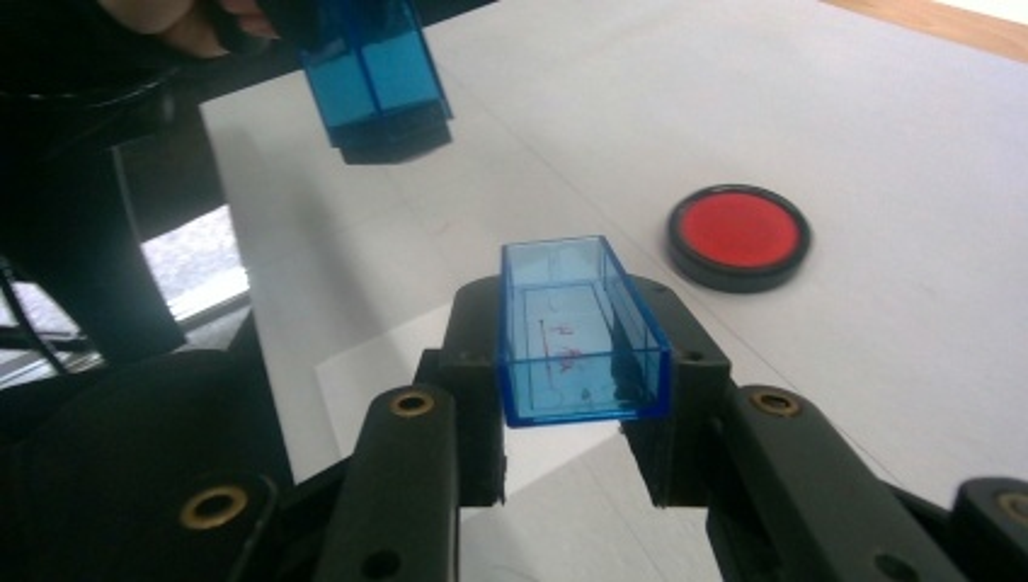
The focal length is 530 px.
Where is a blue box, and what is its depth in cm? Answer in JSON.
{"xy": [583, 357], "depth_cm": 7.7}
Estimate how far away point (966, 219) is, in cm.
26.4
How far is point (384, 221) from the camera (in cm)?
32.8
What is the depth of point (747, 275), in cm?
24.6
